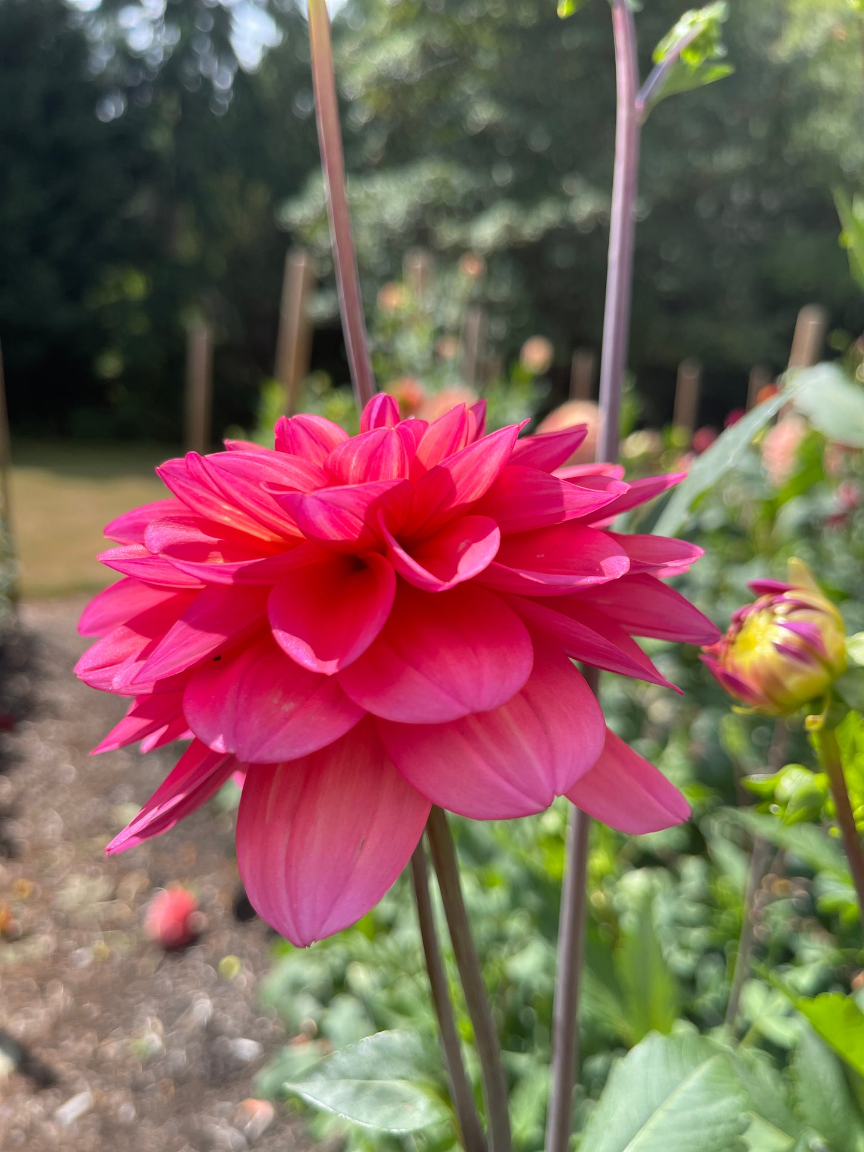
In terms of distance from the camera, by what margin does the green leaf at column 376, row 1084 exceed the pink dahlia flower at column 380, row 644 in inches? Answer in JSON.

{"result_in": 2.1}

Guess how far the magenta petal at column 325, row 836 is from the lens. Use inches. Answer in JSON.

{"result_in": 9.6}

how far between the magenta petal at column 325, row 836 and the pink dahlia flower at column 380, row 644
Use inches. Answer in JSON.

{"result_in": 1.7}

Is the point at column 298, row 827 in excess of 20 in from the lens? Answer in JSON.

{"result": false}

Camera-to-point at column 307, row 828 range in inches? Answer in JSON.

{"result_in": 9.6}

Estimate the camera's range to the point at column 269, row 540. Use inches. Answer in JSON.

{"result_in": 10.7}

